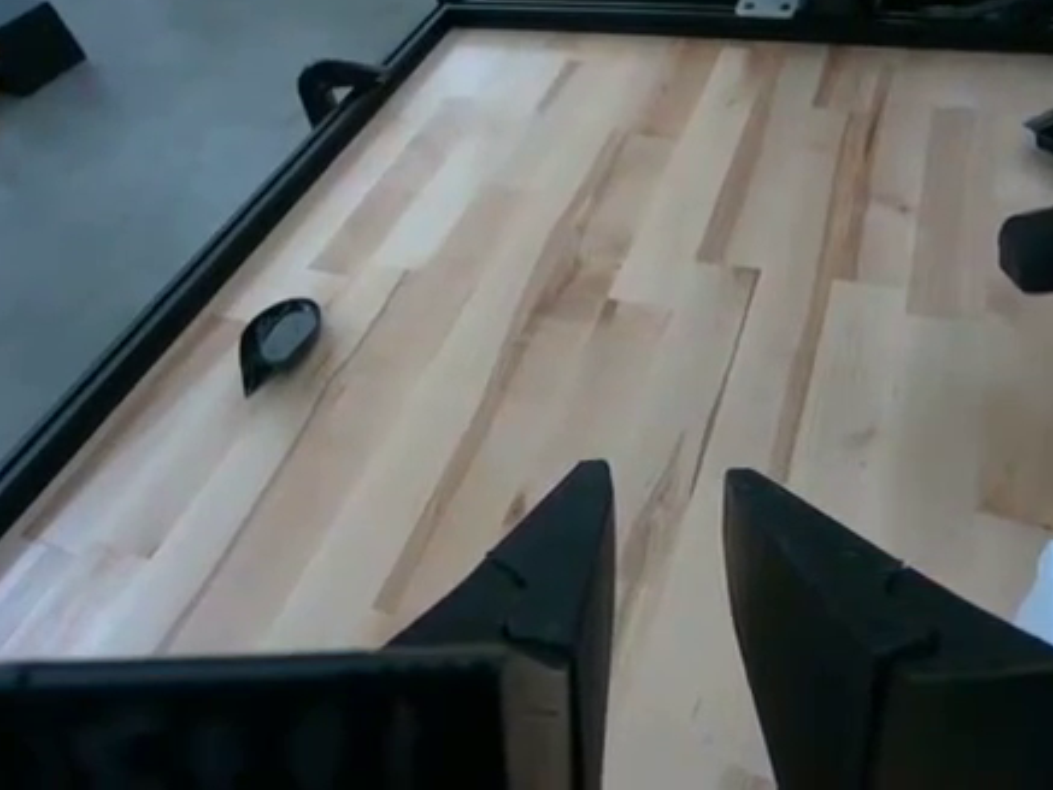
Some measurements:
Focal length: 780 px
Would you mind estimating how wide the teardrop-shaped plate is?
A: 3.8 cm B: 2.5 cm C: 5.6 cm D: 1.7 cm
C: 5.6 cm
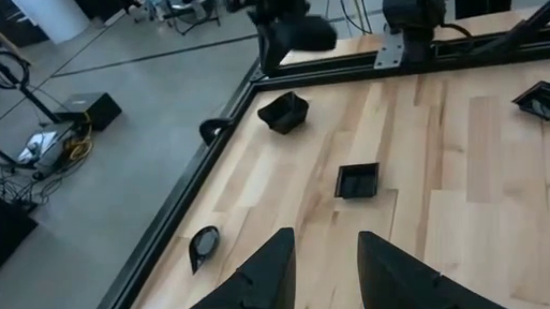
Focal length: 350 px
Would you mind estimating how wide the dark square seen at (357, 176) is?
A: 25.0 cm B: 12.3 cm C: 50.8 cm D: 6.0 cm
D: 6.0 cm
